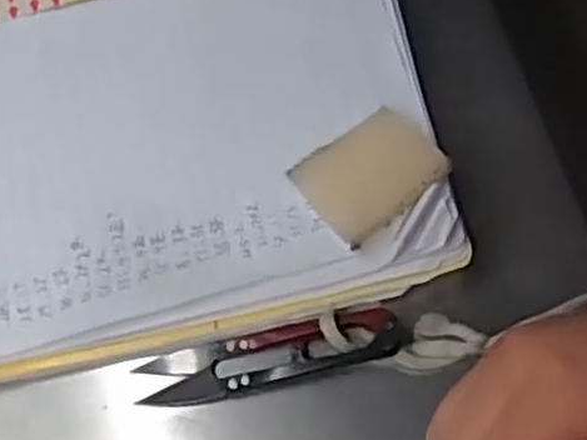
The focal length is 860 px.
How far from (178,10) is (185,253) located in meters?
0.111

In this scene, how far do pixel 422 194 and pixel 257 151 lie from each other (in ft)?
0.244

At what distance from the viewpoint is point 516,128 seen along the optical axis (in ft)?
1.251

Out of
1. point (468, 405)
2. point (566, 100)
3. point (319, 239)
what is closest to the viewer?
point (468, 405)

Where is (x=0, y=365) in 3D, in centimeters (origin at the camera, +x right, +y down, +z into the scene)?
(-11.1, 5.5, 34.5)

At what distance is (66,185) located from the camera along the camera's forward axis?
14.66 inches

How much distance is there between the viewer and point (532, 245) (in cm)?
35.8

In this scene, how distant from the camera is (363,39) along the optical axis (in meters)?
0.379

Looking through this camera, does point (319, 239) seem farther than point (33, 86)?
No

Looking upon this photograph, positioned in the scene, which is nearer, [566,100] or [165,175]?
[165,175]

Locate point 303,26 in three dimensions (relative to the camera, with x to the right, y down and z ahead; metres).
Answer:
(0.004, -0.086, 0.382)

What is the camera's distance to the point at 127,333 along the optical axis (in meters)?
0.347

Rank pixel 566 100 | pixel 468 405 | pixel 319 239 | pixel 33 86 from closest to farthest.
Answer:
pixel 468 405
pixel 319 239
pixel 33 86
pixel 566 100

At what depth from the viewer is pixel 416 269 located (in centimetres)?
34.1

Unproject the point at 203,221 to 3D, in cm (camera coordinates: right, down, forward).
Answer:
(-3.7, 0.1, 36.2)

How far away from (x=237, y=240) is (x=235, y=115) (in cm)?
5.7

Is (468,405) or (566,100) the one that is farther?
(566,100)

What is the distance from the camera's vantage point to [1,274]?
35.9 cm

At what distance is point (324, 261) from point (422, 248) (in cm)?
3.9

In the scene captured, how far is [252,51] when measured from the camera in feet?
1.256

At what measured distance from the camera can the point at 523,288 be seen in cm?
35.0

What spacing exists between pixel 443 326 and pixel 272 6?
0.524ft

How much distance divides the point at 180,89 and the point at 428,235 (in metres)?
0.128
